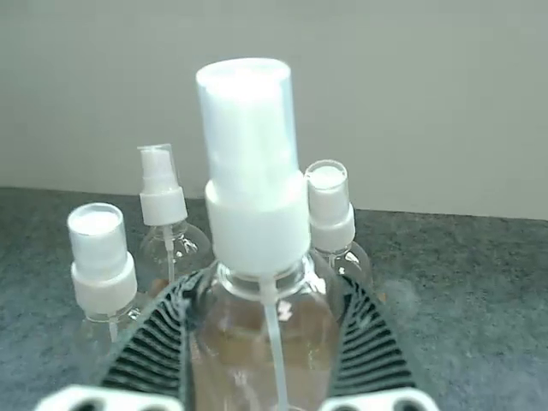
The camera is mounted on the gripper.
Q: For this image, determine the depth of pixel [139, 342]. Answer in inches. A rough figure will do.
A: About 4 inches.
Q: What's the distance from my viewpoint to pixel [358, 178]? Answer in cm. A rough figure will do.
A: About 38 centimetres.
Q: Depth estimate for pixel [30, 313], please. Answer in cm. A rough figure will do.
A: About 30 centimetres.
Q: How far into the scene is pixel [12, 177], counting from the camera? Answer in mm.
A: About 471 millimetres.
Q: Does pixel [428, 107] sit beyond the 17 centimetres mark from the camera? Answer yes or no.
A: Yes.
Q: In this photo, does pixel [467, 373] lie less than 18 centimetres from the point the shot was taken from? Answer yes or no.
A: No.
